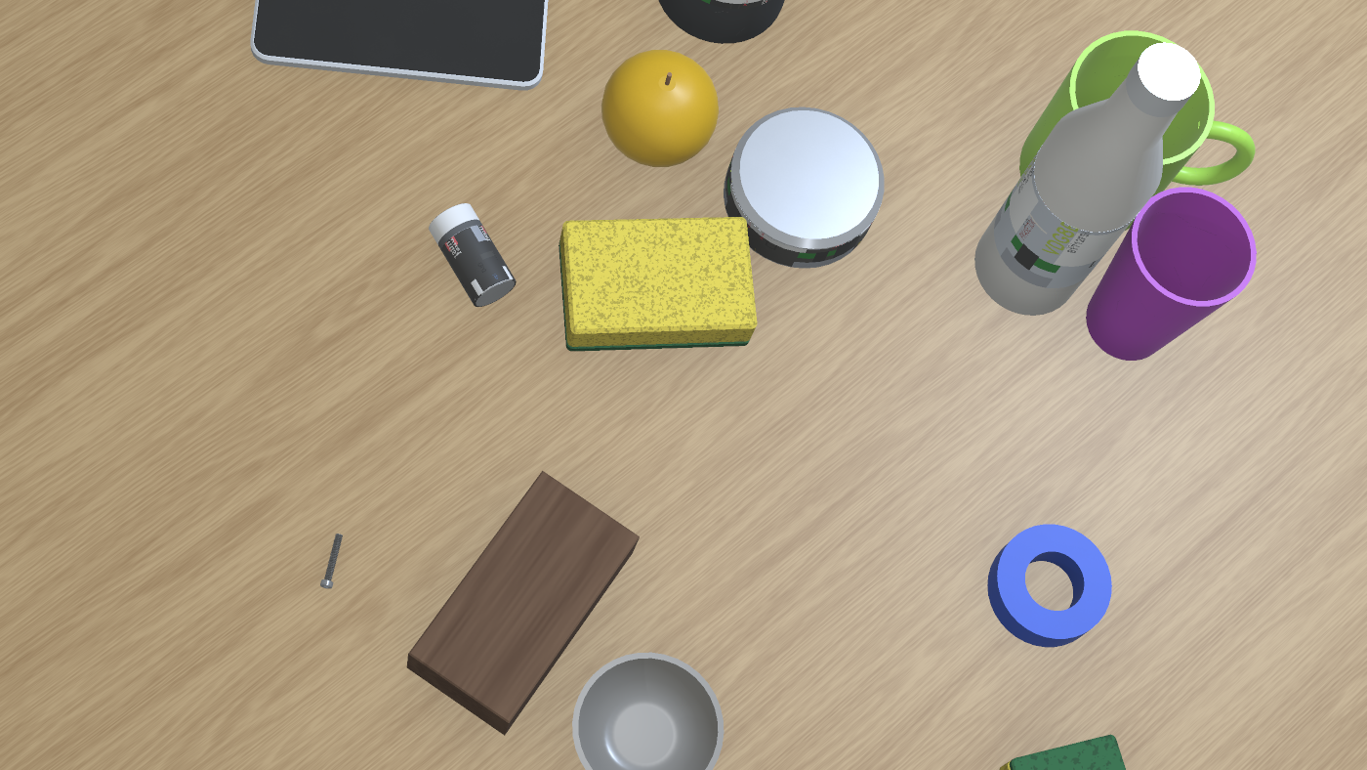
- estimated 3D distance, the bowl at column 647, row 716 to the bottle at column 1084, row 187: 343 mm
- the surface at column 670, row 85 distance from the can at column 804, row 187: 91 mm
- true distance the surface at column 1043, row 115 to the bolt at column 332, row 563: 459 mm
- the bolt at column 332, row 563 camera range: 1109 mm
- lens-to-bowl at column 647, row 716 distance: 1105 mm
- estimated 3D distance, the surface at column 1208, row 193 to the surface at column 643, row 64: 305 mm
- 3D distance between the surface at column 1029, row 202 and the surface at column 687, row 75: 196 mm
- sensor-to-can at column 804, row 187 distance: 1184 mm
